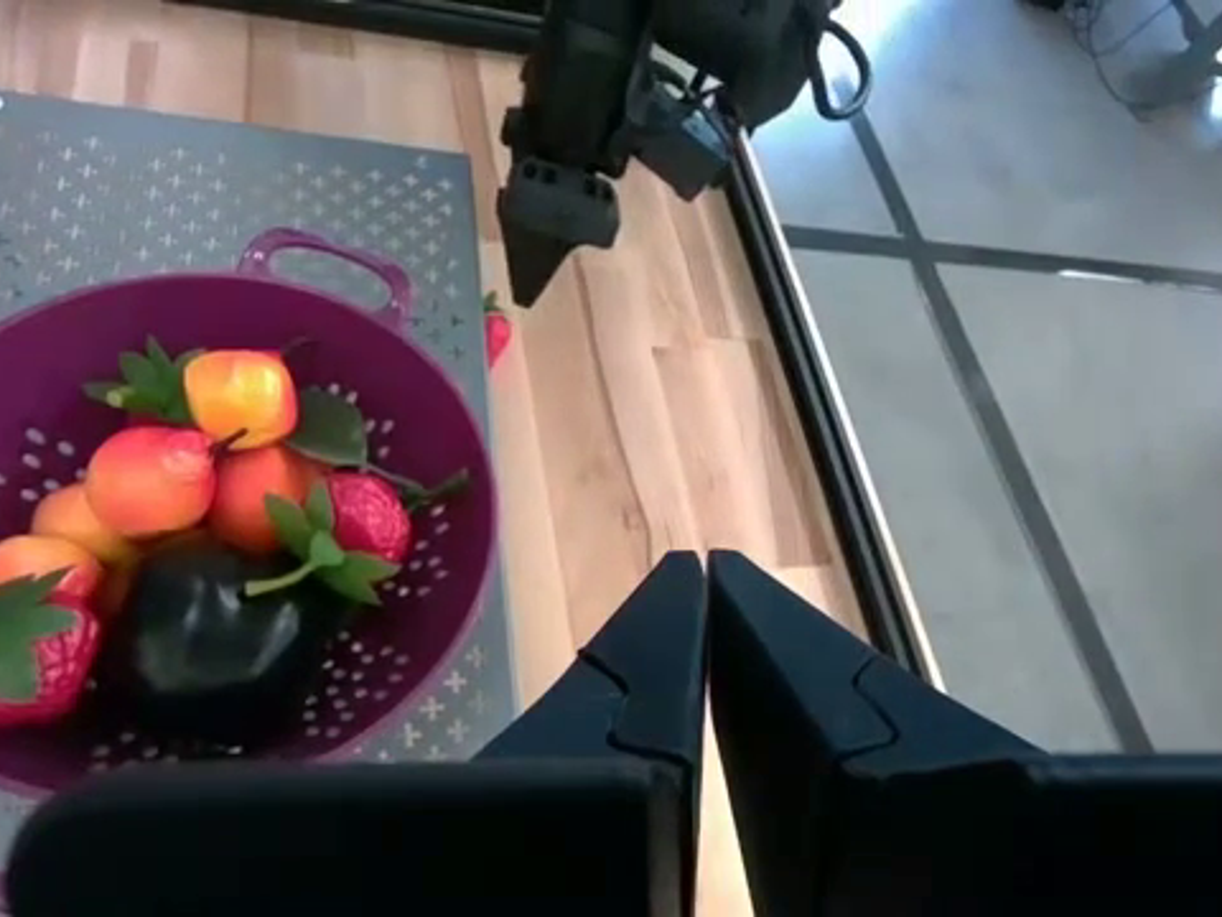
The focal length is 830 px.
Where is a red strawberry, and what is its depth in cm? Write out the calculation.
Pixel: (372, 520)
Opposite edges: (334, 518), (408, 518)
Size in pixels = 408 - 334 = 74 px
Actual size ≈ 1.9 cm
Distance from the camera = focal length · actual size / size in pixels = 830 · 1.9 / 74 = 21.3 cm
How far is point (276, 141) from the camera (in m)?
0.371
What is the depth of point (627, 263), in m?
0.596
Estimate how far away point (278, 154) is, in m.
0.368
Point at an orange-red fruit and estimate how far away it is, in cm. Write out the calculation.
Pixel: (151, 469)
Opposite edges: (85, 481), (215, 481)
Size in pixels = 215 - 85 = 130 px
Actual size ≈ 3.3 cm
Distance from the camera = focal length · actual size / size in pixels = 830 · 3.3 / 130 = 21.1 cm
